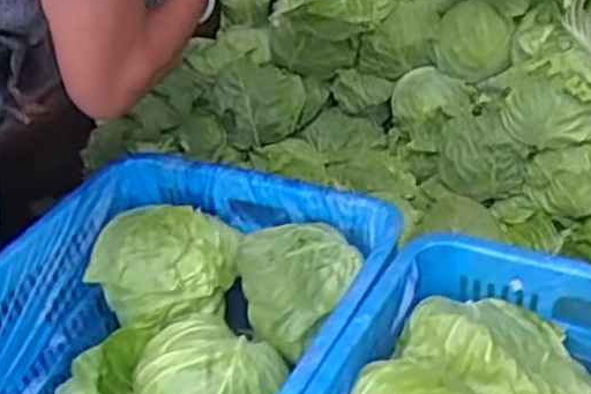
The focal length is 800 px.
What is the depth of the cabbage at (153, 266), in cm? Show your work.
Opposite edges: (84, 273), (237, 273)
True size ≈ 19.5 cm
Apparent size = 237 - 84 = 153 px
Distance from the camera = focal length × true size / apparent size = 800 × 19.5 / 153 = 102.0 cm
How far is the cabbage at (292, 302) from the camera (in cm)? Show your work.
Opposite edges: (333, 227), (255, 336)
True size ≈ 15.5 cm
Apparent size = √((333 - 255)² + (336 - 227)²) = 134 px
Distance from the camera = focal length × true size / apparent size = 800 × 15.5 / 134 = 92.5 cm
